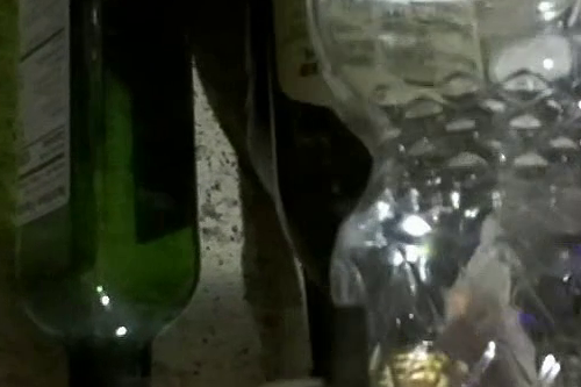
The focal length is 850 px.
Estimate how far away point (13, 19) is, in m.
0.390
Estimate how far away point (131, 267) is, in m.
0.326
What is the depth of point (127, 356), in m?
0.325
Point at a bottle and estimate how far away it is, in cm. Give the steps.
Pixel: (103, 215)
Edge pixels: (19, 165), (194, 165)
Apparent size = 194 − 19 = 175 px
True size ≈ 6.9 cm
Depth = focal length × true size ÷ apparent size = 850 × 6.9 ÷ 175 = 33.5 cm
